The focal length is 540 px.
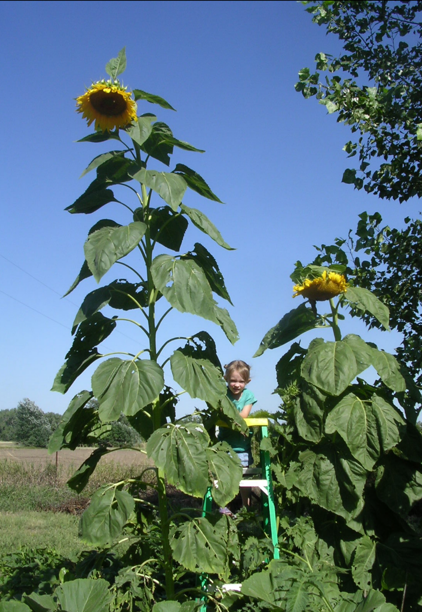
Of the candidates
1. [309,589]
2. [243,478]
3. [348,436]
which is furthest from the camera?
[243,478]

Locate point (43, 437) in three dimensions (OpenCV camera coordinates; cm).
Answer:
(-450, 352, 1461)

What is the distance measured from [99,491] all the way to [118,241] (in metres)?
1.13

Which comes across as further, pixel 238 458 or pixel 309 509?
pixel 309 509

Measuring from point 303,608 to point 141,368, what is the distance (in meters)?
1.16

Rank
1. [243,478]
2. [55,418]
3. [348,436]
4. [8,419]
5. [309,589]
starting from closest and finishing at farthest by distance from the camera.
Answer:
[309,589], [348,436], [243,478], [55,418], [8,419]

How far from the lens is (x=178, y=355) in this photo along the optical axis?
2551 mm

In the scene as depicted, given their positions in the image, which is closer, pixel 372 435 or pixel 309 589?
pixel 309 589

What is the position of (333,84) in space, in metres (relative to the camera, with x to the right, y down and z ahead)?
(0.87, -1.58, 3.88)

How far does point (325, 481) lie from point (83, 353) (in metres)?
1.43

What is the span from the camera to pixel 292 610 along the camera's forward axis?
6.98ft

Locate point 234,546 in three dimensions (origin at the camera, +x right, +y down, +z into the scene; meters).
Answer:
(0.11, 1.18, 2.68)

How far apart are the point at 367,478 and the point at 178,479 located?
6.19 feet

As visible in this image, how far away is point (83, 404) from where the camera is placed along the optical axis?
2.61m

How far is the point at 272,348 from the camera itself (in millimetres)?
3361

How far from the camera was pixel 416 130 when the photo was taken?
3.61 meters

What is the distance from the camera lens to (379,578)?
281 centimetres

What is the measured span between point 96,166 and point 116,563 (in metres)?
2.30

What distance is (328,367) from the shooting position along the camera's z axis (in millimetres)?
2846

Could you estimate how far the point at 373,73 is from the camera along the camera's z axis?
13.5ft

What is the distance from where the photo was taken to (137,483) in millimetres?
2629

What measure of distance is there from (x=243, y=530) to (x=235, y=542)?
30cm

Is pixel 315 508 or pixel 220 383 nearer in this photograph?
pixel 220 383
